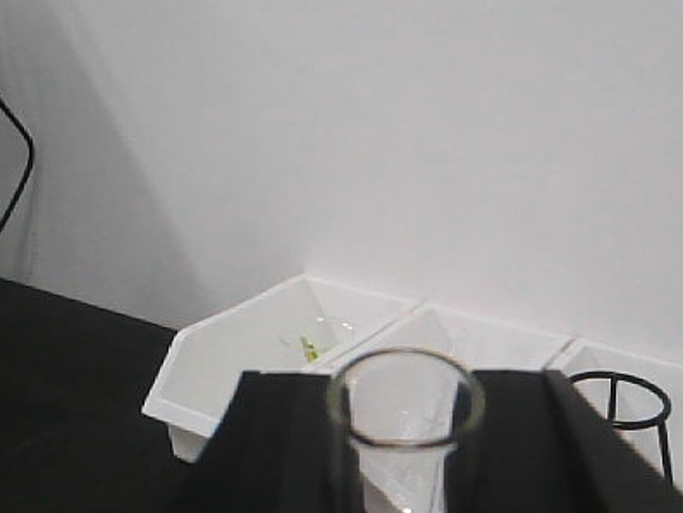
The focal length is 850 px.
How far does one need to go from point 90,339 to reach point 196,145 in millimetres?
288

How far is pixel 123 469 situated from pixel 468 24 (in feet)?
1.695

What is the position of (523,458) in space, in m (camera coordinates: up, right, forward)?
(-0.024, 0.021, 0.100)

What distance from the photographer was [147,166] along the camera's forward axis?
1063 mm

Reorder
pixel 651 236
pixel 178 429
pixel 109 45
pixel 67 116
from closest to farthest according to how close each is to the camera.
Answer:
pixel 651 236, pixel 178 429, pixel 109 45, pixel 67 116

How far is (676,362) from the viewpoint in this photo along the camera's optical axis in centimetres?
73.6

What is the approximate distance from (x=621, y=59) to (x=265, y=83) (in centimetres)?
39.0

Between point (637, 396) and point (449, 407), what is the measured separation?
0.611 metres

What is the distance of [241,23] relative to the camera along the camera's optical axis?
914mm

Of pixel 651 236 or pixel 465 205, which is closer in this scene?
pixel 651 236

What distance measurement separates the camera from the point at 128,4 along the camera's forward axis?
1.005 meters

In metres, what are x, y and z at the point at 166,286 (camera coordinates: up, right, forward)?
(-0.038, -0.222, 1.103)

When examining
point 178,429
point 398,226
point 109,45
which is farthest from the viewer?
point 109,45

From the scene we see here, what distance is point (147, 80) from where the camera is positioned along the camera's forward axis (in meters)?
1.022

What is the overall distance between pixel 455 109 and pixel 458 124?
0.049 ft

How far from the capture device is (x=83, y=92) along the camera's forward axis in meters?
1.092

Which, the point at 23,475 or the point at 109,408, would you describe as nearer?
the point at 23,475

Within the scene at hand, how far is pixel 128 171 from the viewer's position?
1.084 metres

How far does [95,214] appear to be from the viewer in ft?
3.756

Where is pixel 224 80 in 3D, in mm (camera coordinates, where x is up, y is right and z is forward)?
(197, -130, 951)

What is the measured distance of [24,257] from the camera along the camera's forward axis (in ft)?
4.139

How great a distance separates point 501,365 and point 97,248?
0.600m

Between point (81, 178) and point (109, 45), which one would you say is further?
point (81, 178)
